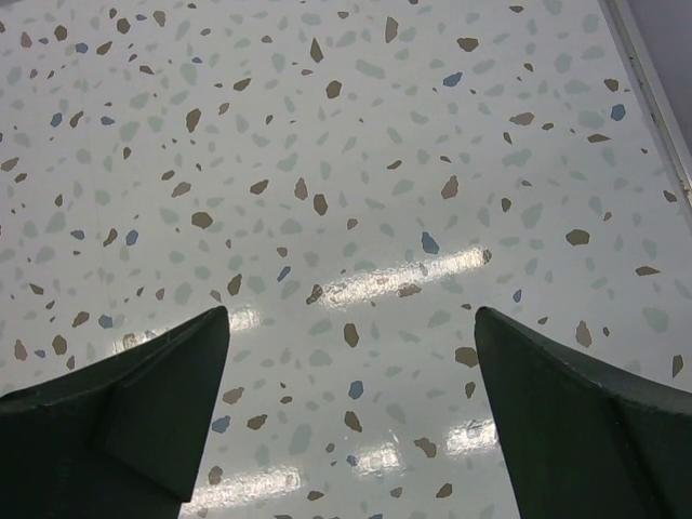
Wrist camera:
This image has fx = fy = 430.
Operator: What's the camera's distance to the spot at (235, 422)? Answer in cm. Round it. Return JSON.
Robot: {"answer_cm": 36}
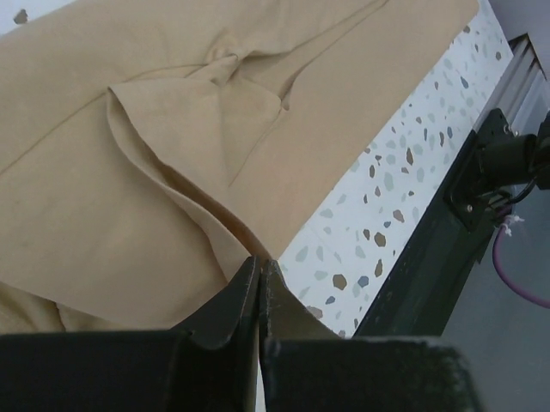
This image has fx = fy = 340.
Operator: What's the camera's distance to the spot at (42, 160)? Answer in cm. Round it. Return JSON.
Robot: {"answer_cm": 20}
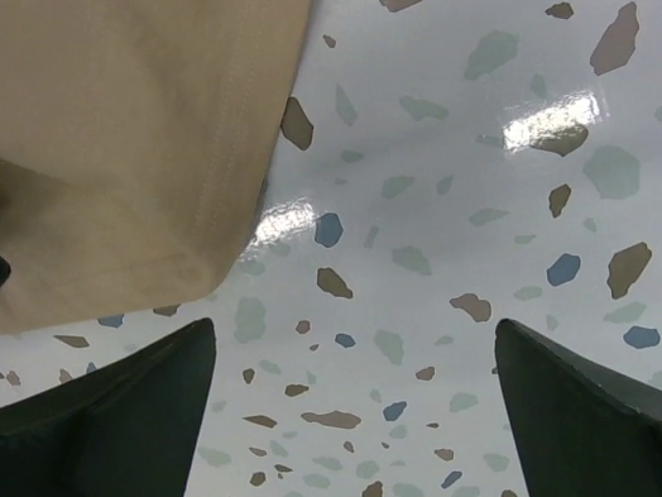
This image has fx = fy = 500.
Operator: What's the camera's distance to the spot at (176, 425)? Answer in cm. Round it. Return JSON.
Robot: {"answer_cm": 12}
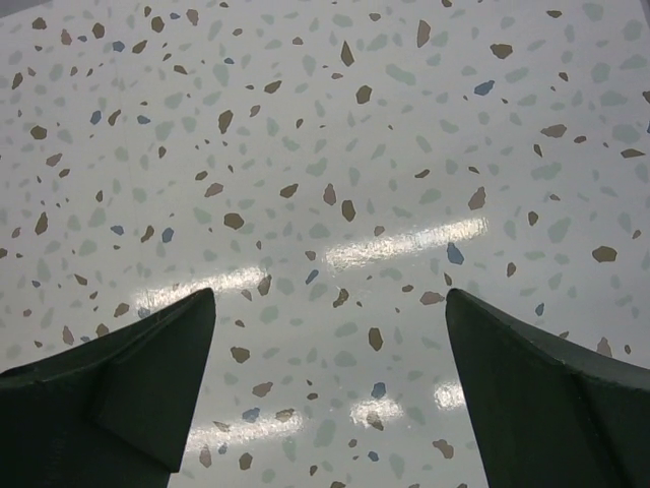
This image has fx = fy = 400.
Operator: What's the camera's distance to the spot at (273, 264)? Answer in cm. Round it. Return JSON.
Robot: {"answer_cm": 38}
